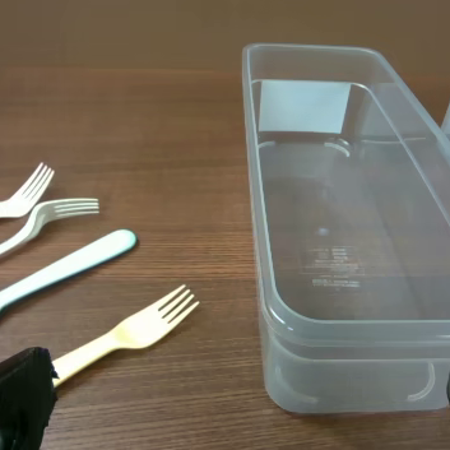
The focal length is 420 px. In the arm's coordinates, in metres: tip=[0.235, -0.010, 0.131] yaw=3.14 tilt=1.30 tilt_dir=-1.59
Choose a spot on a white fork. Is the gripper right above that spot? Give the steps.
White fork: pixel (13, 208)
Where the gripper would land: below the image
Gap right in the image ≈ -0.191 m
Gap up in the image ≈ 0.210 m
Image right, in the arm's axes = (cos(yaw), sin(yaw)) = (cos(3.14), sin(3.14)) = (-1.000, 0.002)
Image up, in the arm's axes = (-sin(yaw), cos(yaw)) = (-0.002, -1.000)
Move = gap right * image right + gap up * image up = -0.191 * (-1.000, 0.002) + 0.210 * (-0.002, -1.000) = (0.191, -0.210) m
Target = tip + move = (0.235, -0.010) + (0.191, -0.210) = (0.426, -0.220) m
Length of the move = sqrt(0.191^2 + (-0.210)^2) = 0.284 m
Lined up (within 0.02 m)? 0.284 >= 0.02, so no
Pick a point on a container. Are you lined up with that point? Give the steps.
Container: pixel (400, 277)
Where the gripper would land: below the image
Gap right in the image ≈ 0.119 m
Gap up in the image ≈ 0.158 m
Image right, in the arm's axes = (cos(yaw), sin(yaw)) = (cos(3.14), sin(3.14)) = (-1.000, 0.002)
Image up, in the arm's axes = (-sin(yaw), cos(yaw)) = (-0.002, -1.000)
Move = gap right * image right + gap up * image up = 0.119 * (-1.000, 0.002) + 0.158 * (-0.002, -1.000) = (-0.119, -0.158) m
Target = tip + move = (0.235, -0.010) + (-0.119, -0.158) = (0.116, -0.168) m
Length of the move = sqrt((-0.119)^2 + (-0.158)^2) = 0.198 m
Lined up (within 0.02 m)? 0.198 >= 0.02, so no
